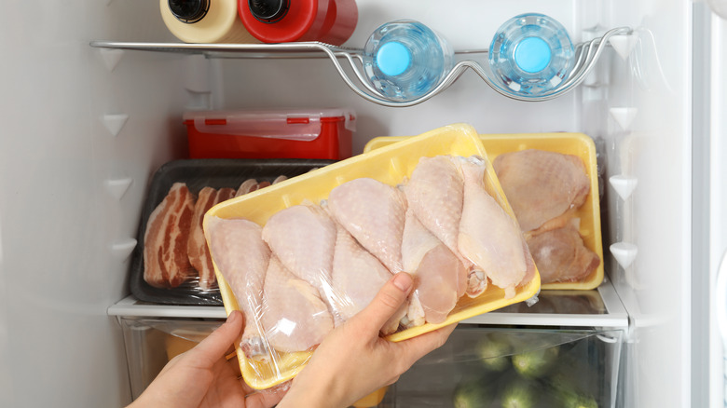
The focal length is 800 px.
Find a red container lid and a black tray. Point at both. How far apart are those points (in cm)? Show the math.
Red container lid: pixel (270, 123), depth: about 85.4 cm
Black tray: pixel (195, 184), depth: about 83.3 cm
Offset across the image: about 10.0 cm
Depth offset = 85.4 - 83.3 = 2.1 cm
Straight-line distance = sqrt(offset across the image^2 + depth offset^2) = sqrt(10.0^2 + 2.1^2) = 10.2 cm
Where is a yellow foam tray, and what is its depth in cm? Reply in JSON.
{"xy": [388, 174], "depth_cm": 73.1}
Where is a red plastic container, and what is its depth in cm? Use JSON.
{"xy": [270, 133], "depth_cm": 85.8}
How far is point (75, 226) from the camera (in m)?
0.716
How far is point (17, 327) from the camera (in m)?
0.648
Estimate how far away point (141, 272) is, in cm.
79.1
